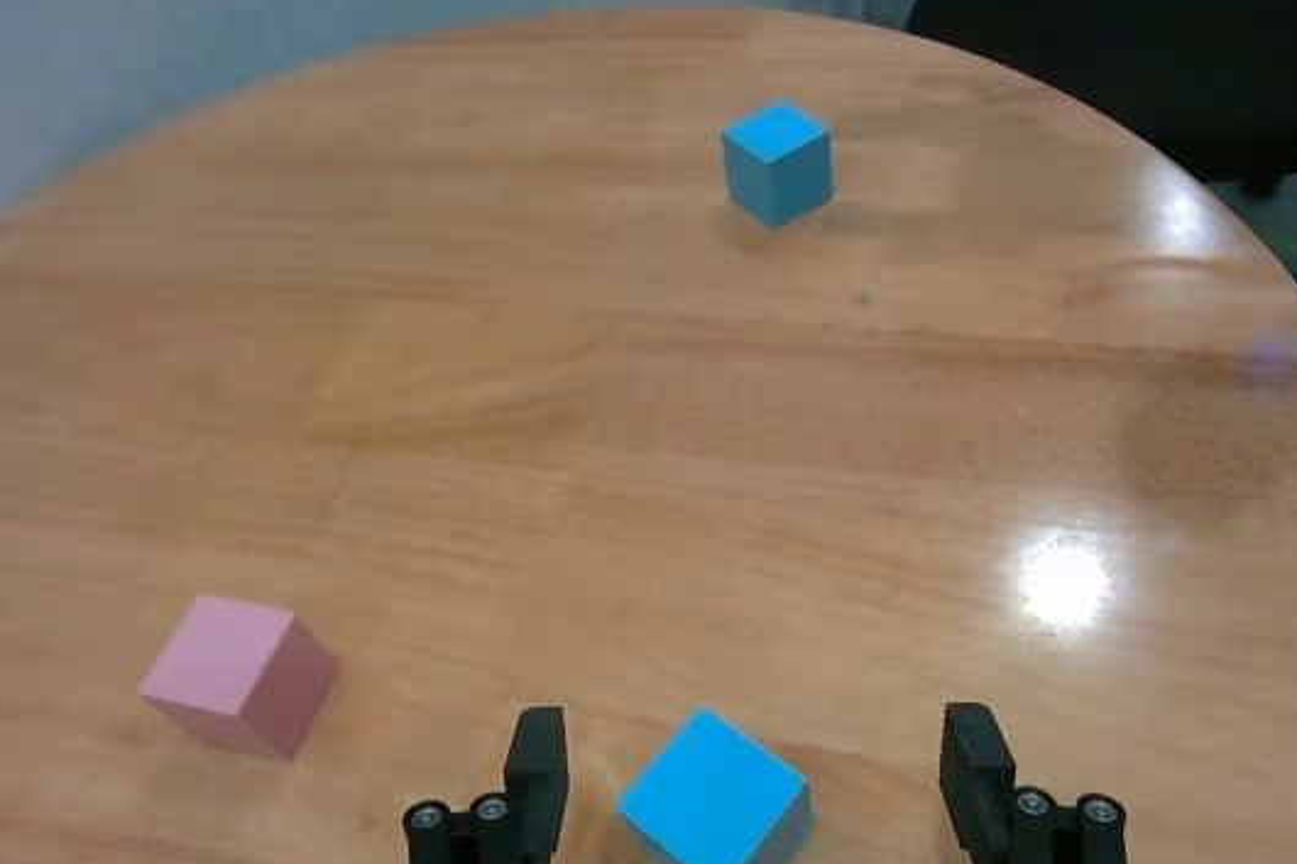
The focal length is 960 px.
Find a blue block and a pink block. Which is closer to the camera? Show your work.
Blue block: pixel (779, 148), depth ≈ 35.0 cm
Pink block: pixel (241, 674), depth ≈ 23.9 cm
Comparison: 23.9 < 35.0
Closer: pink block
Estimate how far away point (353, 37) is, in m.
0.61
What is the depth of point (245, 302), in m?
0.39
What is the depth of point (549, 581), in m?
0.28
